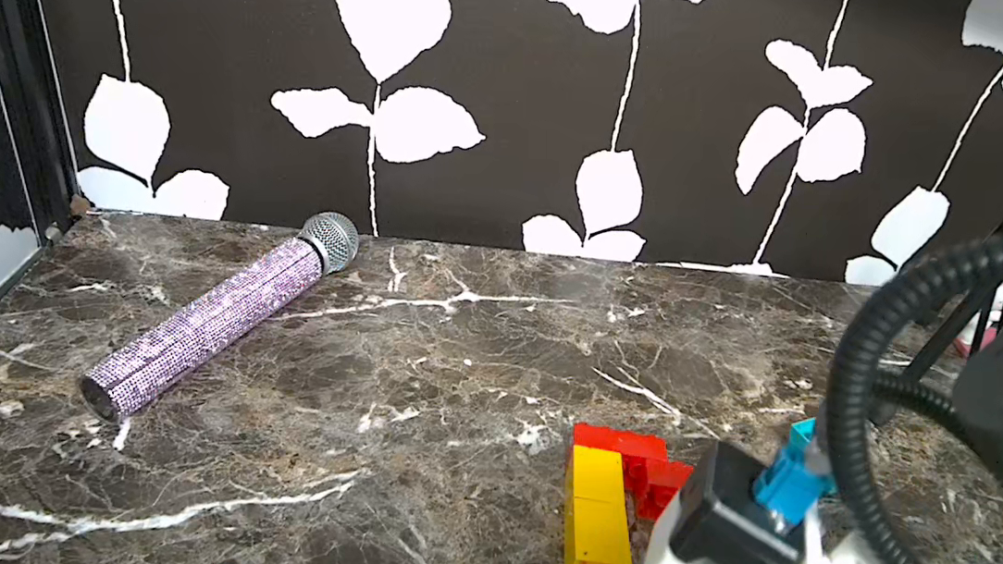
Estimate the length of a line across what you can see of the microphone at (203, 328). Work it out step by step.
Physical span ~ 22.6 cm
Edges: (90, 407), (354, 225)
Apparent span = sqrt((354 - 90)**2 + (407 - 225)**2) = 321 px
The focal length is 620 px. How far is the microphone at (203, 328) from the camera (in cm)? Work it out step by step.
Depth = focal length * physical span / apparent span = 620 * 22.6 / 321 = 43.7 cm
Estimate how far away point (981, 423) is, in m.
0.15
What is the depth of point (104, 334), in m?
0.45
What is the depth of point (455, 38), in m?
0.57
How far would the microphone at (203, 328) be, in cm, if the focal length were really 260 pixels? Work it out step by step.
Depth = focal length * physical span / apparent span = 260 * 22.6 / 321 = 18.3 cm
